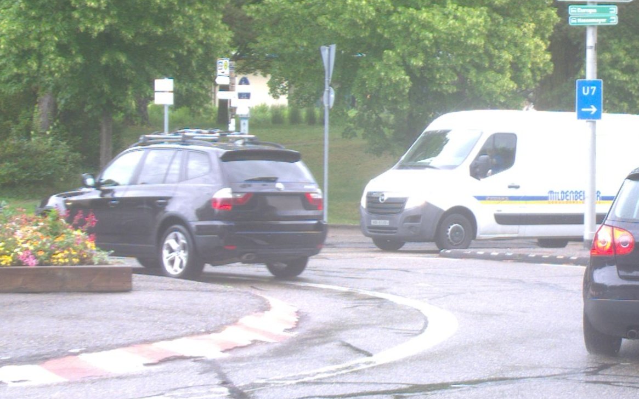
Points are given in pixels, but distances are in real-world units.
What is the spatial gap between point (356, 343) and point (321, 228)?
6674mm

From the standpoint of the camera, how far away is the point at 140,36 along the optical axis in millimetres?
36563

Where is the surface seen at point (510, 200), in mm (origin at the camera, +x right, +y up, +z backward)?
(3155, -22, -30982)

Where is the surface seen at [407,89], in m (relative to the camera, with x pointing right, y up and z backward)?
(1.85, 2.29, -39.18)

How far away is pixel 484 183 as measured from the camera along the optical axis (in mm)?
30699

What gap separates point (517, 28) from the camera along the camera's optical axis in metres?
41.2

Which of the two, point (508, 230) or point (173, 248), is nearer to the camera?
point (173, 248)

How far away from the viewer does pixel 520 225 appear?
1225 inches

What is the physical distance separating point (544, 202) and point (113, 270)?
48.8 ft

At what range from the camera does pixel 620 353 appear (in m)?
13.5

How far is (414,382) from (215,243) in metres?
9.16

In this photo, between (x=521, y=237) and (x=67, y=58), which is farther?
(x=67, y=58)

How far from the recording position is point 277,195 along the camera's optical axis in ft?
70.0

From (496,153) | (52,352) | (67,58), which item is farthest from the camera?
(67,58)

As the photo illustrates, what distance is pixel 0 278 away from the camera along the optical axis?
17261mm

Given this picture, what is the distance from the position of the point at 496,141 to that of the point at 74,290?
14.5 metres

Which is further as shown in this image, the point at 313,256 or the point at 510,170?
the point at 510,170

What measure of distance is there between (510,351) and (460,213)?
16668 mm

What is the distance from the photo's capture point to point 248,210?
69.4ft

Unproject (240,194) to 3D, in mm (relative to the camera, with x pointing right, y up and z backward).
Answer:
(-889, 53, -21241)

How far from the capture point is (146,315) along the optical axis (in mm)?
15526

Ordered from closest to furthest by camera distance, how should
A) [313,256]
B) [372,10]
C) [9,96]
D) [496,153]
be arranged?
[313,256]
[496,153]
[372,10]
[9,96]

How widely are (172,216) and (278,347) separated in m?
7.94
